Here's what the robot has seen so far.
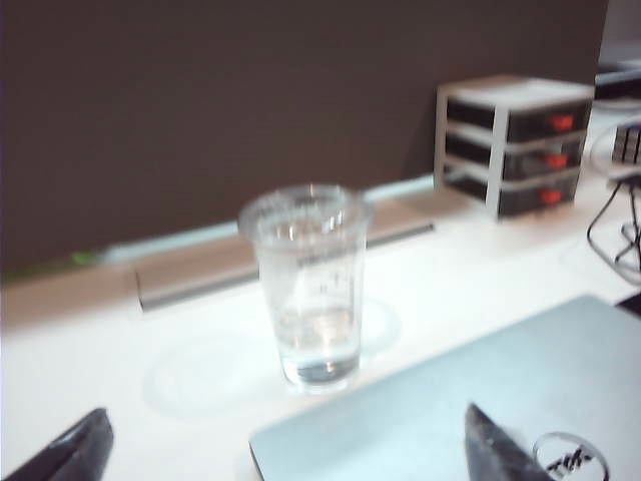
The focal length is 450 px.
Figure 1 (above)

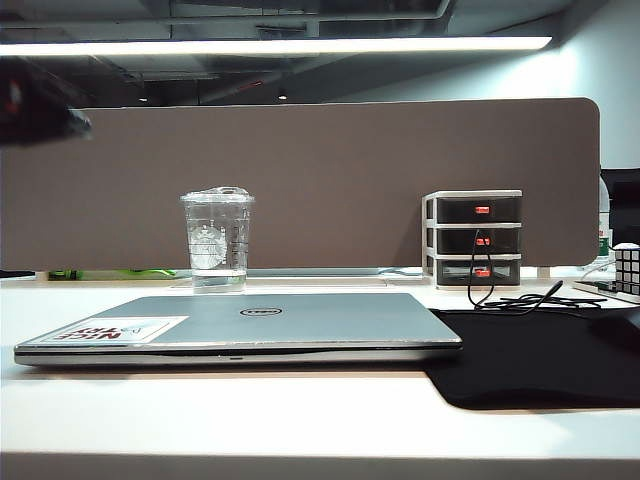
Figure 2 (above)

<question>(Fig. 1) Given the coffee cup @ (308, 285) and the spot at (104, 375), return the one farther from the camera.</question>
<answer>The spot at (104, 375).</answer>
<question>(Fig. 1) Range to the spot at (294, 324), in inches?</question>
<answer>12.7 inches.</answer>
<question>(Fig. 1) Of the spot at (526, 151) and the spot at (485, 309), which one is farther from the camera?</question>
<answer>The spot at (526, 151).</answer>
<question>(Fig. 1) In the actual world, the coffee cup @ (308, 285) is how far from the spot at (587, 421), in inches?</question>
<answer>7.7 inches.</answer>
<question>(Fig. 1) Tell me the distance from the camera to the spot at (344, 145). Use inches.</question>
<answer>25.0 inches.</answer>
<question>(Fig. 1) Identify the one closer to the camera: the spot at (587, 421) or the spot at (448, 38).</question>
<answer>The spot at (587, 421).</answer>
